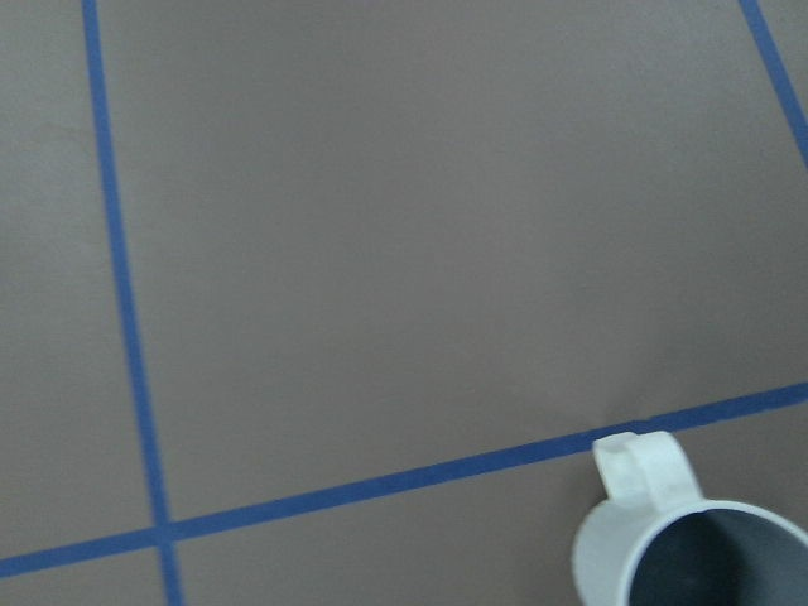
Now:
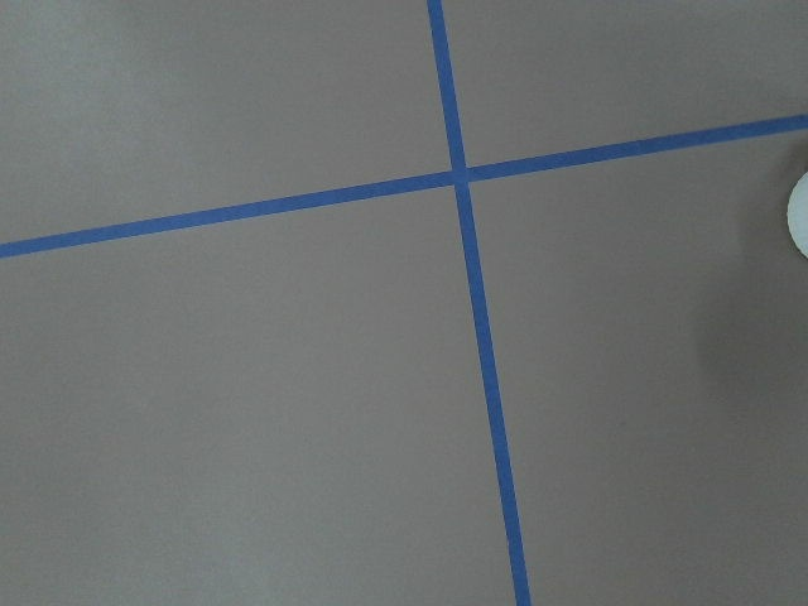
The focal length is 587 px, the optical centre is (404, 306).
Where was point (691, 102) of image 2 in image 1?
[438, 425]
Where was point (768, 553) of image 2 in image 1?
out of view
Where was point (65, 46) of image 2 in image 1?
out of view
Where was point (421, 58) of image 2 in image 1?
[119, 387]
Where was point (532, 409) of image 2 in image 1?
out of view
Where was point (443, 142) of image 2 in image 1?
[143, 489]
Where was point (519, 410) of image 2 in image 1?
out of view
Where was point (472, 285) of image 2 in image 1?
out of view
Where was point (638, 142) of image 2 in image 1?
[377, 479]
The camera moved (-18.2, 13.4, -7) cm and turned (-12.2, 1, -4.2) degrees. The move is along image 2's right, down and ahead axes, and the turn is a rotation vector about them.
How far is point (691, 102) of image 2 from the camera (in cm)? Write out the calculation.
Same point in image 1: (438, 425)
Lens distortion: small
Corrected for the turn = (438, 425) rotated by (12.2, -1, 4.2) degrees = (423, 300)
Parallax in x = 423 - 691 = -268 px
Pixels from centre = 423 - 404 = 19 px
Depth = (focal length * move right - pixels from centre * move ahead) / parallax = (587 * (-18.2) - 19 * (-7)) / (-268) = (-10683.4 - (-133)) / (-268) = -10550.4 / (-268) = 39.4 cm
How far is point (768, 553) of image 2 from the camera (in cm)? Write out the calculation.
Same point in image 1: out of view, so can't triangulate
Depth by eye: about 39.1 cm
